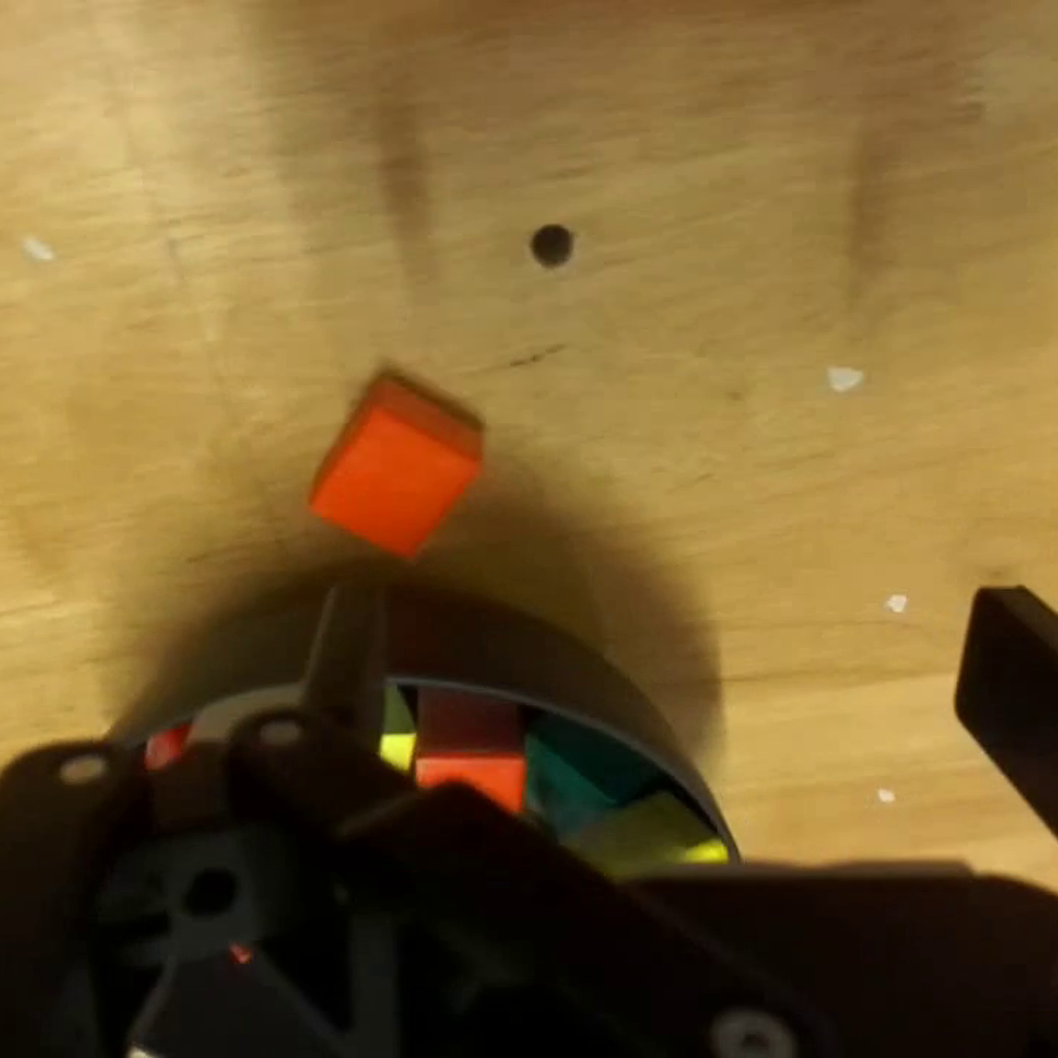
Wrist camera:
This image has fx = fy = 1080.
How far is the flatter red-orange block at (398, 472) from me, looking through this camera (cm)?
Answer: 24 cm
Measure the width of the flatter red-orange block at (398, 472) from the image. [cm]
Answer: 3 cm
